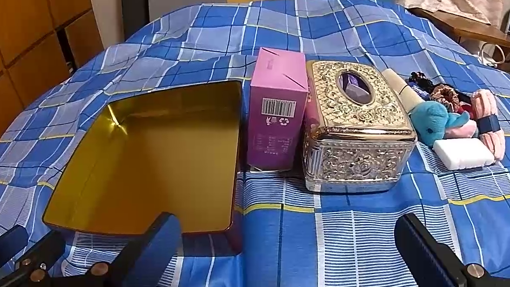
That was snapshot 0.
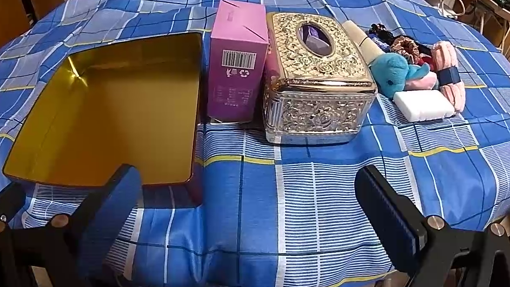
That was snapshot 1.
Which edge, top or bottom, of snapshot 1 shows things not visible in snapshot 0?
bottom
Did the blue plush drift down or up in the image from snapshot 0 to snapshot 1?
up
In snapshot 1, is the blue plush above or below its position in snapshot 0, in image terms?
above
